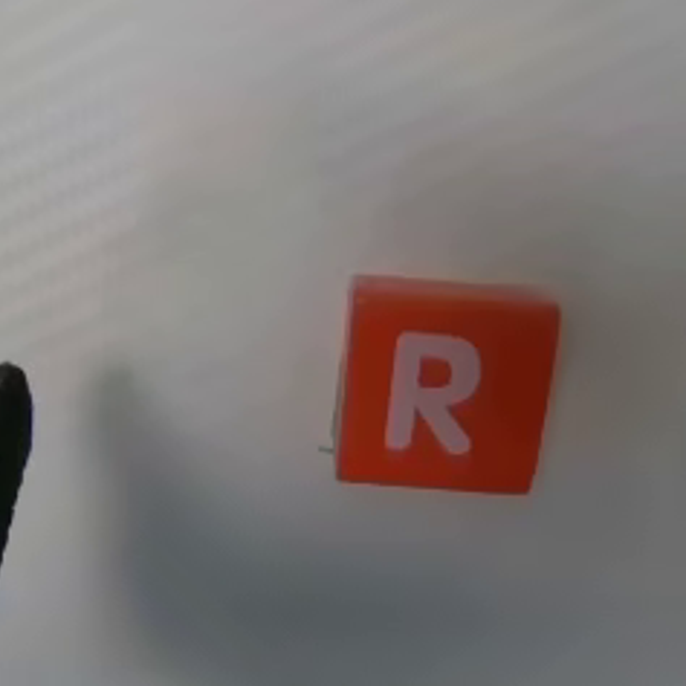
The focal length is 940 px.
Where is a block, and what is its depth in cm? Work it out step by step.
Pixel: (450, 348)
Endpoints: (342, 376), (547, 394)
Apparent size = √((547 − 342)² + (394 − 376)²) = 206 px
Physical size ≈ 2.9 cm
Distance = focal length × physical size ÷ apparent size = 940 × 2.9 ÷ 206 = 13.2 cm
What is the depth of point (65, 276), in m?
0.14
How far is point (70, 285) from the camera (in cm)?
14.6
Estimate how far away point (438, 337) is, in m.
0.13
